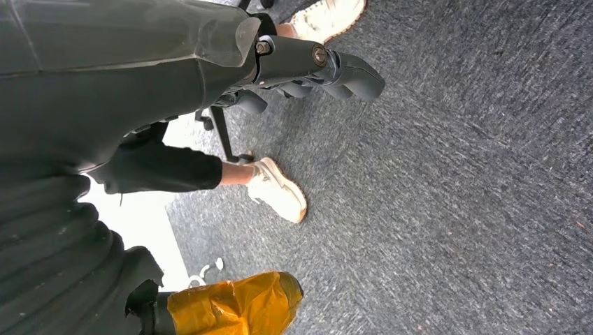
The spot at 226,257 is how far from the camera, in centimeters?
124.7 cm.
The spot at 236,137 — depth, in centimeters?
119.9 cm.
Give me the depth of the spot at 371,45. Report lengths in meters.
0.706 m.
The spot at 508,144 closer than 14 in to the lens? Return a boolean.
False
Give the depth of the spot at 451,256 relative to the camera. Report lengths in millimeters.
569 mm.
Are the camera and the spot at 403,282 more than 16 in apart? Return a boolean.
True
